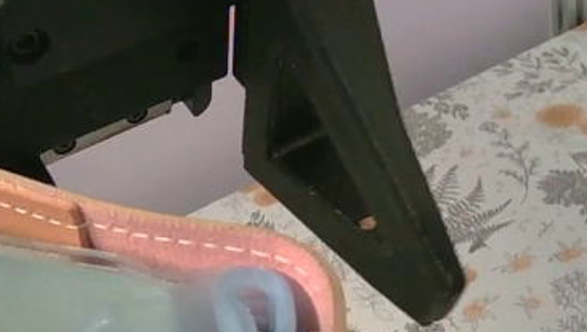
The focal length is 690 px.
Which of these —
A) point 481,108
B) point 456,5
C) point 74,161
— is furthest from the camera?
point 456,5

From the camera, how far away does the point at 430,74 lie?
795 millimetres

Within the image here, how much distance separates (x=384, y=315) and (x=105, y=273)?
464 millimetres

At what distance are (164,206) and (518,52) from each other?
446mm

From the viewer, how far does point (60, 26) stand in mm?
126

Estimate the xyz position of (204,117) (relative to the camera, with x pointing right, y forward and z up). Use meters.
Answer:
(-0.091, 0.706, 0.047)

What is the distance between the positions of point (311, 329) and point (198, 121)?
644mm

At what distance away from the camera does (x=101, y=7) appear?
12.9cm

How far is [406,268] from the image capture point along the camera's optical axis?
0.419 ft

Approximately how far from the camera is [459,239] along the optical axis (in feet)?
1.873

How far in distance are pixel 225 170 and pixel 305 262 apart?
0.670 m

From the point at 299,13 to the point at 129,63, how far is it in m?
0.042

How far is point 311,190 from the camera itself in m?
0.160

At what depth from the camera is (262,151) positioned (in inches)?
6.62

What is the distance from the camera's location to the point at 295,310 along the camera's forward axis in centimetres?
7.2

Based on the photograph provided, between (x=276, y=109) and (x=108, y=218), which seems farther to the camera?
(x=276, y=109)

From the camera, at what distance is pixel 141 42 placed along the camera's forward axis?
0.463 feet

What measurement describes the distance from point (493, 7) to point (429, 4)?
8.3 centimetres

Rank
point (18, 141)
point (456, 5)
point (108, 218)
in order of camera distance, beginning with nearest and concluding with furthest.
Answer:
1. point (108, 218)
2. point (18, 141)
3. point (456, 5)

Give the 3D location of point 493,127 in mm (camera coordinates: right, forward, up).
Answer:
(191, 685, 35)

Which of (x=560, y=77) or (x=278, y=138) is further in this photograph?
(x=560, y=77)

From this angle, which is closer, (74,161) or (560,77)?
(74,161)

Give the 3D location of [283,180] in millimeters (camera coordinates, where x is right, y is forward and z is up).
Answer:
(-3, 165, -4)
